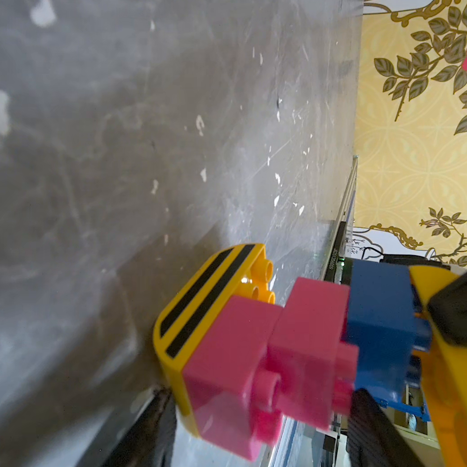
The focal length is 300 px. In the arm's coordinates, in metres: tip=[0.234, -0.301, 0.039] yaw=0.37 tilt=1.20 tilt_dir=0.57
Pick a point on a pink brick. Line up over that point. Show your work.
Pink brick: at (227, 371)
Going straight down, the gripper lands at: (254, 406)
Offset right in the image ~ -0.012 m
Offset up in the image ~ 0.021 m
Image right, in the arm's axes = (cos(yaw), sin(yaw)) = (cos(0.37), sin(0.37)) = (0.932, 0.362)
Image up, in the arm's axes = (-sin(yaw), cos(yaw)) = (-0.362, 0.932)
Move = offset right * image right + offset up * image up = -0.012 * (0.932, 0.362) + 0.021 * (-0.362, 0.932) = (-0.019, 0.015) m
Goal = tip + move = (0.234, -0.301) + (-0.019, 0.015) = (0.215, -0.286) m
Distance to move = sqrt((-0.019)**2 + 0.015**2) = 0.024 m
Lined up before the move (within 0.02 m)? 0.024 >= 0.02, so no
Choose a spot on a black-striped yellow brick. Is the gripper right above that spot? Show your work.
Black-striped yellow brick: at (193, 311)
Going straight down, the gripper lands at: (254, 406)
Offset right in the image ~ 0.002 m
Offset up in the image ~ 0.026 m
Image right, in the arm's axes = (cos(yaw), sin(yaw)) = (cos(0.37), sin(0.37)) = (0.932, 0.362)
Image up, in the arm's axes = (-sin(yaw), cos(yaw)) = (-0.362, 0.932)
Move = offset right * image right + offset up * image up = 0.002 * (0.932, 0.362) + 0.026 * (-0.362, 0.932) = (-0.008, 0.025) m
Goal = tip + move = (0.234, -0.301) + (-0.008, 0.025) = (0.226, -0.276) m
Distance to move = sqrt((-0.008)**2 + 0.025**2) = 0.026 m
Lined up (within 0.02 m)? 0.026 >= 0.02, so no
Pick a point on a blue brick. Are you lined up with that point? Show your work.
Blue brick: at (377, 319)
Going straight down, the gripper lands at: (254, 406)
Offset right in the image ~ 0.017 m
Offset up in the image ~ 0.027 m
Image right, in the arm's axes = (cos(yaw), sin(yaw)) = (cos(0.37), sin(0.37)) = (0.932, 0.362)
Image up, in the arm's axes = (-sin(yaw), cos(yaw)) = (-0.362, 0.932)
Move = offset right * image right + offset up * image up = 0.017 * (0.932, 0.362) + 0.027 * (-0.362, 0.932) = (0.006, 0.031) m
Goal = tip + move = (0.234, -0.301) + (0.006, 0.031) = (0.240, -0.270) m
Distance to move = sqrt(0.006**2 + 0.031**2) = 0.032 m
Lined up (within 0.02 m)? 0.032 >= 0.02, so no
